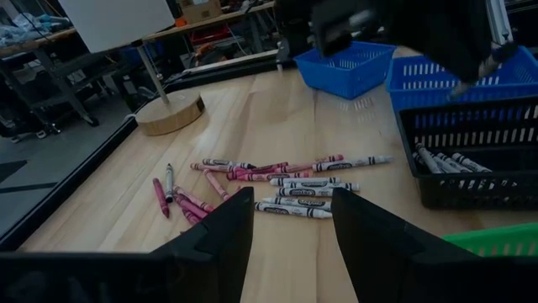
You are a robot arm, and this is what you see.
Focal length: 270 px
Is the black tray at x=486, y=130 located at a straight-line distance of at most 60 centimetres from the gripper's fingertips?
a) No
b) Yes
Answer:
b)
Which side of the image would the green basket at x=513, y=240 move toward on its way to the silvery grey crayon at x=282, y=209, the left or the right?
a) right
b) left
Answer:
b)
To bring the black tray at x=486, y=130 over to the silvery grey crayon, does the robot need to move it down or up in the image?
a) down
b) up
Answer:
a)
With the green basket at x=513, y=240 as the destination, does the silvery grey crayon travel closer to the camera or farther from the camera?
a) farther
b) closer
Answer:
b)
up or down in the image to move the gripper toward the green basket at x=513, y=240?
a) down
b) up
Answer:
a)
